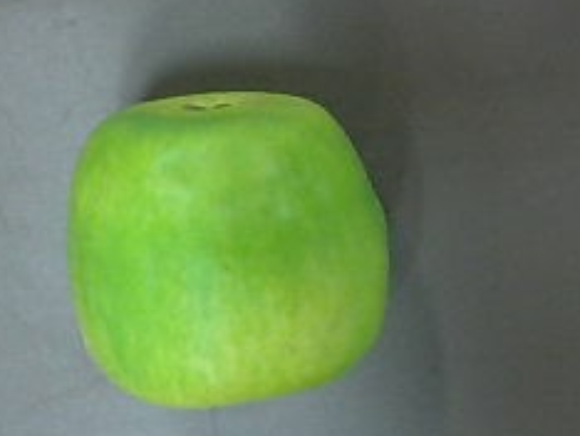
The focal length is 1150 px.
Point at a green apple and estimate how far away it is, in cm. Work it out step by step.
Pixel: (224, 211)
Endpoints: (69, 264), (385, 233)
Size in the image = √((385 − 69)² + (264 − 233)²) = 318 px
Actual size ≈ 7.5 cm
Depth = focal length × actual size / size in the image = 1150 × 7.5 / 318 = 27.1 cm
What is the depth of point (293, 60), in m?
0.315
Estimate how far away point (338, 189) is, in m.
0.264
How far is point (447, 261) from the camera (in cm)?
32.9
